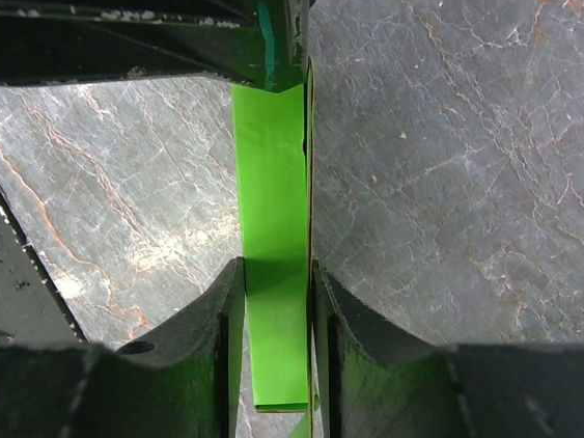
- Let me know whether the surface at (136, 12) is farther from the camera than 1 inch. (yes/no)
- yes
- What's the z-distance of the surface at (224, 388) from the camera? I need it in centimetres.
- The camera is 8.6 centimetres from the surface at (224, 388).
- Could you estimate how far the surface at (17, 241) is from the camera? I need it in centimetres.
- Depth: 23.0 centimetres.
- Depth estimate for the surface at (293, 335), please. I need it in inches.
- About 5.9 inches.
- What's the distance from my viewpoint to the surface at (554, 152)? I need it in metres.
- That's 0.212 metres.
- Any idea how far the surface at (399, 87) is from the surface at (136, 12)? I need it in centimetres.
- Approximately 16.4 centimetres.
